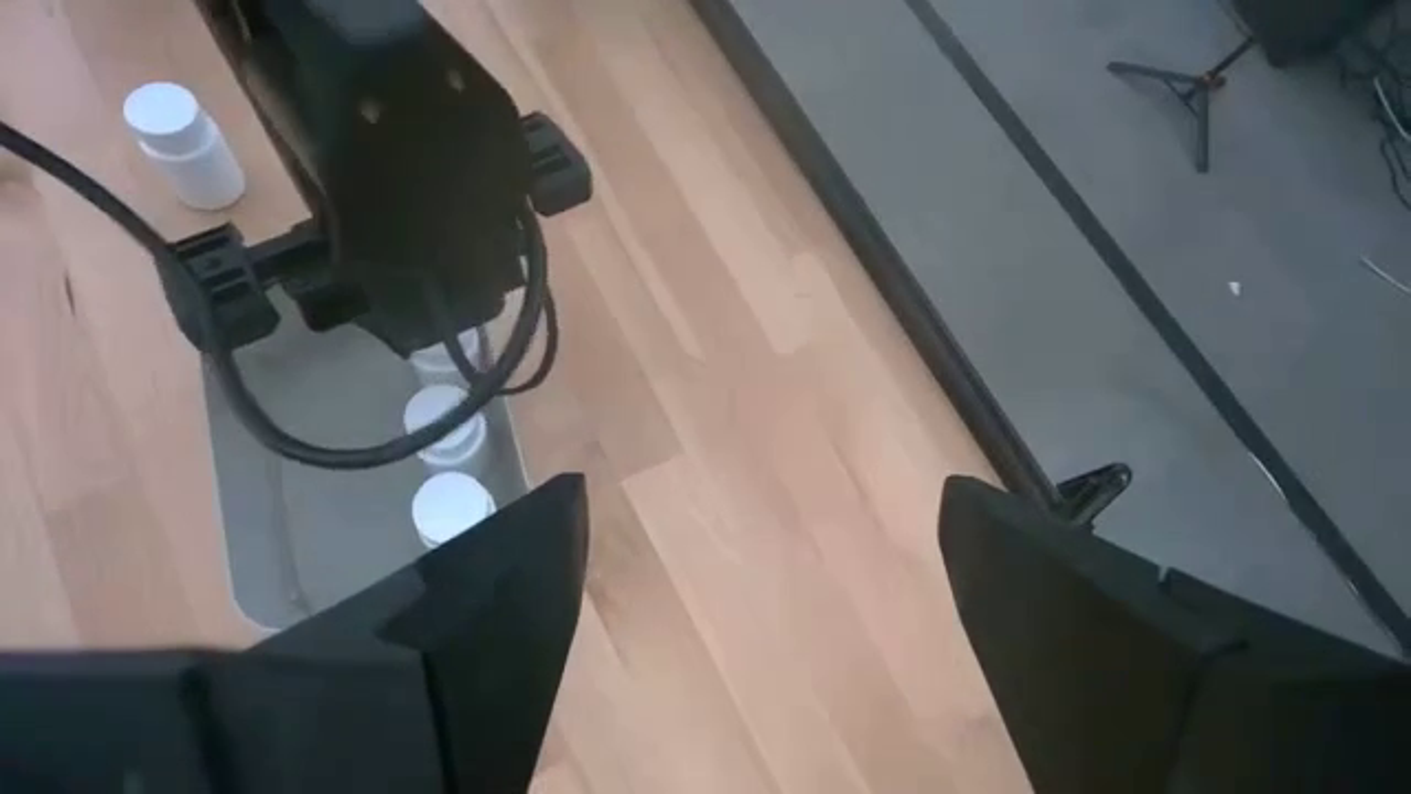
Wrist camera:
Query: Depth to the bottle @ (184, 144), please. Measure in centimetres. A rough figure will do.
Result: 41 centimetres
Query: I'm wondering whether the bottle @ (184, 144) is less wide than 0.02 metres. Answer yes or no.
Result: No
